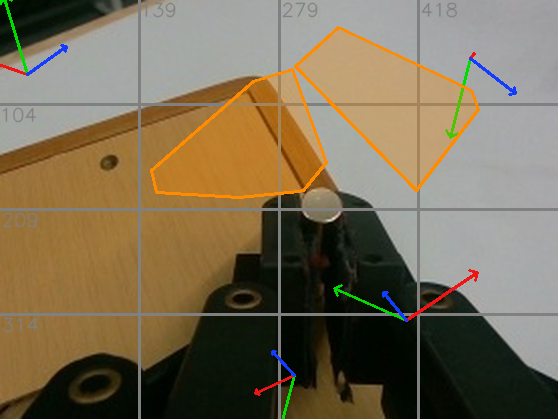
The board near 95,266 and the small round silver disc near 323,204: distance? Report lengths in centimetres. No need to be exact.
The actual distance between the board near 95,266 and the small round silver disc near 323,204 is close to 6 cm.
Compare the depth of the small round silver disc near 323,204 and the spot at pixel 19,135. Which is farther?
Comparing the small round silver disc near 323,204 with the spot at pixel 19,135, the object at greater depth is the spot at pixel 19,135.
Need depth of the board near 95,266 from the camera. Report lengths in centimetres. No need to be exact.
The image puts the board near 95,266 at a depth of 10 cm.
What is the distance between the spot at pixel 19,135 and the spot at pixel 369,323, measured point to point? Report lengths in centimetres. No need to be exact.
Measured point to point, the spot at pixel 19,135 and the spot at pixel 369,323 are 29 cm apart.
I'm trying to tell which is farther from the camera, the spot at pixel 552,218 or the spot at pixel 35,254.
Out of the spot at pixel 552,218 and the spot at pixel 35,254, the one further from the camera is the spot at pixel 552,218.
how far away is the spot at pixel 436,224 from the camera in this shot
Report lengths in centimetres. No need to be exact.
The spot at pixel 436,224 is at a depth of 25 cm.
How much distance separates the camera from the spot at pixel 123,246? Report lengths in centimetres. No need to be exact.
The estimated depth of the spot at pixel 123,246 from the camera is 11 cm.
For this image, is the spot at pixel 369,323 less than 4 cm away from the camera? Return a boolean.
False
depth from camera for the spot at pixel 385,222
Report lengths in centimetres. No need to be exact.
Seen from the camera, the spot at pixel 385,222 lies at a depth of 25 cm.
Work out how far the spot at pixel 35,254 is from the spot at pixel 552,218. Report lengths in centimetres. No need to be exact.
The actual distance between the spot at pixel 35,254 and the spot at pixel 552,218 is close to 26 cm.
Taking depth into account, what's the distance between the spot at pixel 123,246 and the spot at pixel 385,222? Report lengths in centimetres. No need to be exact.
The spot at pixel 123,246 and the spot at pixel 385,222 are 17 cm apart.
